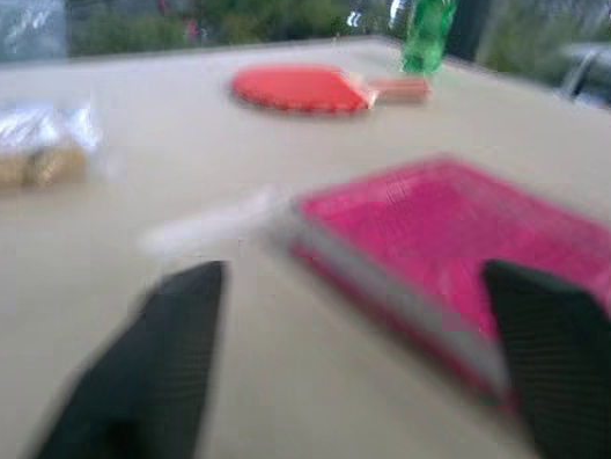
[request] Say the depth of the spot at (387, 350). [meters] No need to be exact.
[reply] 0.19m.
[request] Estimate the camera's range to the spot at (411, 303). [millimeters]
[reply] 201mm.
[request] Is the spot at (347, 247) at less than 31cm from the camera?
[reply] Yes.
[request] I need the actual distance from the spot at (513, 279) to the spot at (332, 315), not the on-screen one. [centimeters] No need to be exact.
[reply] 13cm.
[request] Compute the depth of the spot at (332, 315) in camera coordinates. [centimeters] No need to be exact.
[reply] 21cm.
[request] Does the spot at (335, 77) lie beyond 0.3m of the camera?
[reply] Yes.
